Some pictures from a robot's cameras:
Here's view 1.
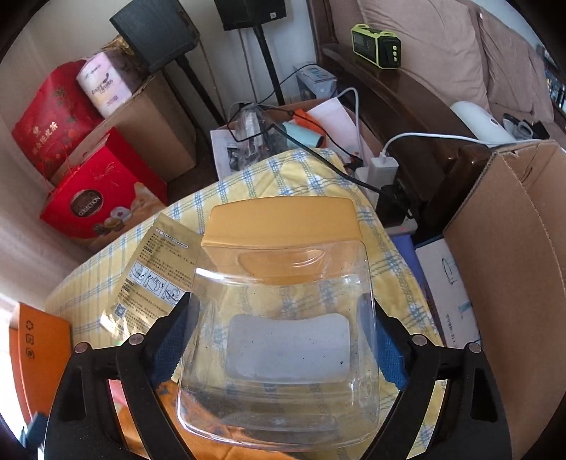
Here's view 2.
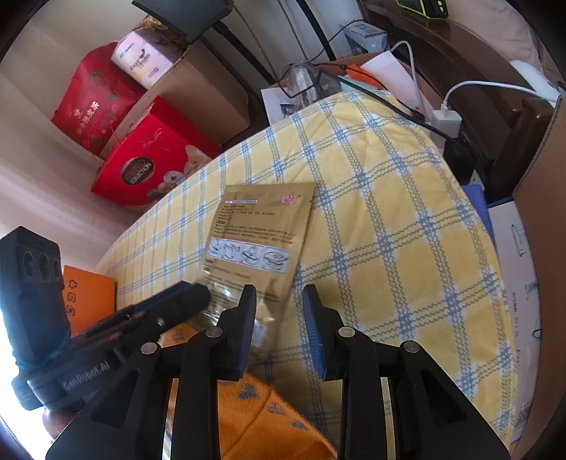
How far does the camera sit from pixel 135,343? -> 8.3 cm
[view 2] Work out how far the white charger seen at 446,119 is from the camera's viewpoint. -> 22.4 cm
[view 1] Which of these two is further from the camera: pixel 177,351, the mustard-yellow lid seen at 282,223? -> the mustard-yellow lid seen at 282,223
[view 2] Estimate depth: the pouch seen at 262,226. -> 15.8 cm
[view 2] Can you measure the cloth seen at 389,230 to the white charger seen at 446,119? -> 28.4 cm
